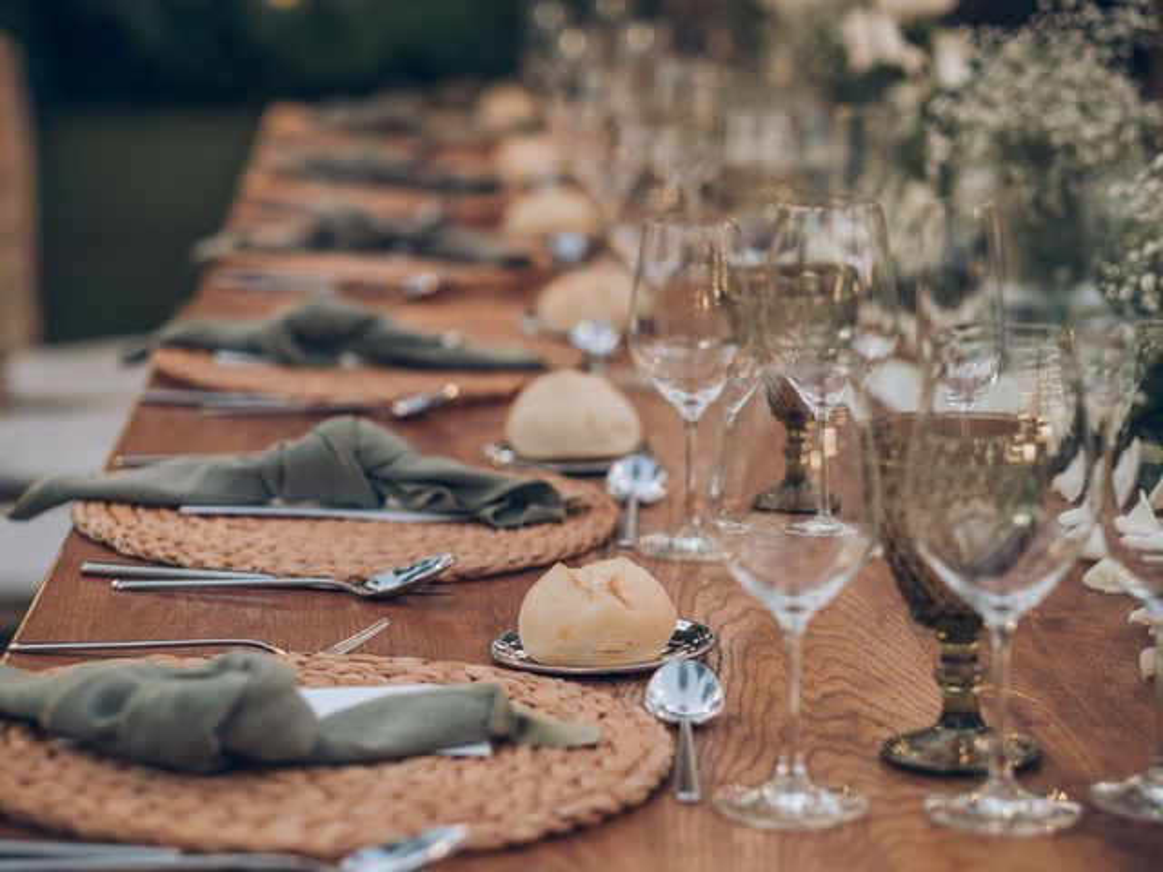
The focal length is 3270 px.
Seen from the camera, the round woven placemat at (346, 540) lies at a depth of 6.8ft.
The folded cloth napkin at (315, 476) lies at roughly 7.1ft from the camera.
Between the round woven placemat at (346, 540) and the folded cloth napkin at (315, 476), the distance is 0.3ft.
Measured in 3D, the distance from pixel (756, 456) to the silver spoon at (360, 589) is 1.1ft.
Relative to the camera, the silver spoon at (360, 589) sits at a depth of 6.5ft.
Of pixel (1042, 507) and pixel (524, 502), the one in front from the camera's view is pixel (1042, 507).
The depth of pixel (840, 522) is 5.4ft.
